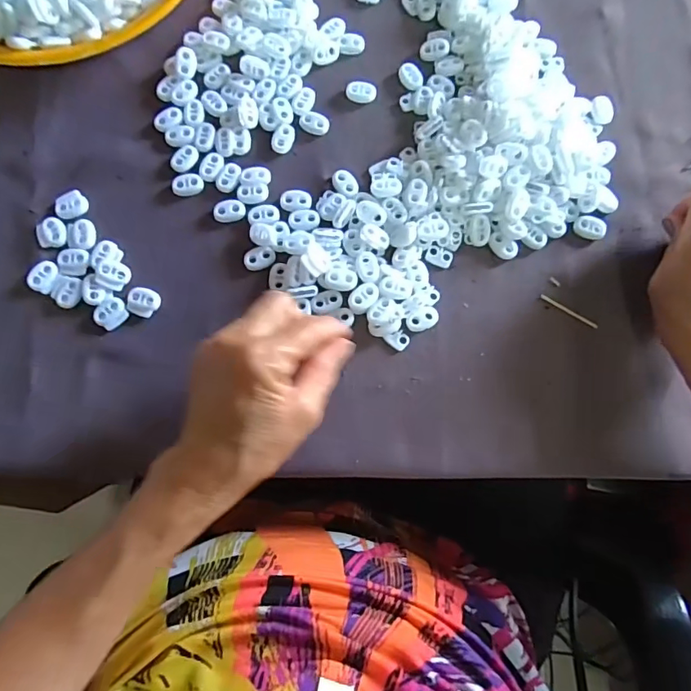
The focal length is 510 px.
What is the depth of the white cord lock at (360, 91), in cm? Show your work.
Endpoints: (345, 92), (376, 92)
Physical size ≈ 2.4 cm
Apparent size = 376 - 345 = 31 px
Distance = focal length · physical size / apparent size = 510 · 2.4 / 31 = 39.5 cm
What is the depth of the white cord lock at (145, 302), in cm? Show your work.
Endpoints: (126, 303), (161, 302)
Physical size ≈ 2.4 cm
Apparent size = √((161 - 126)² + (303 - 302)²) = 35 px
Distance = focal length · physical size / apparent size = 510 · 2.4 / 35 = 35.0 cm
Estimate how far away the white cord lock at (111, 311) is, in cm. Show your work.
Endpoints: (97, 326), (123, 301)
Physical size ≈ 2.4 cm
Apparent size = √((123 - 97)² + (326 - 301)²) = 36 px
Distance = focal length · physical size / apparent size = 510 · 2.4 / 36 = 34.0 cm
